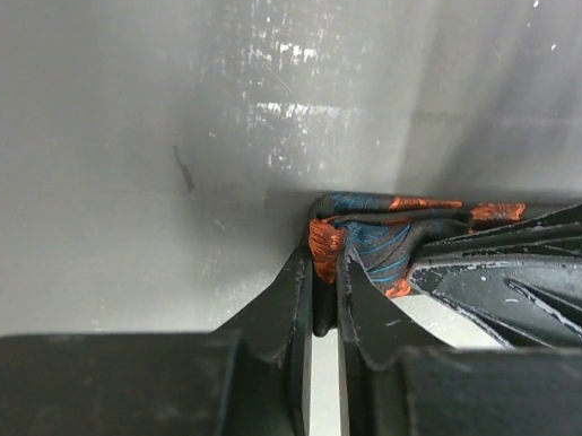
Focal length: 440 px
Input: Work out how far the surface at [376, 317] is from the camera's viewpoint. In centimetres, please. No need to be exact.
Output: It's about 9 cm away.
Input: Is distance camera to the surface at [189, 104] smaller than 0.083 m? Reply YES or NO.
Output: NO.
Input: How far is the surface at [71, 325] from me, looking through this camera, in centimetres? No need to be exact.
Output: Maybe 13 cm.
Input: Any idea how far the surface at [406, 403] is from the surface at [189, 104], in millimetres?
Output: approx 98 mm
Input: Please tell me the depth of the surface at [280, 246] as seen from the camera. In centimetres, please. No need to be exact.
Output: The depth is 15 cm.
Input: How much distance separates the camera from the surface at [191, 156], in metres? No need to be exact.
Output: I'd estimate 0.12 m.
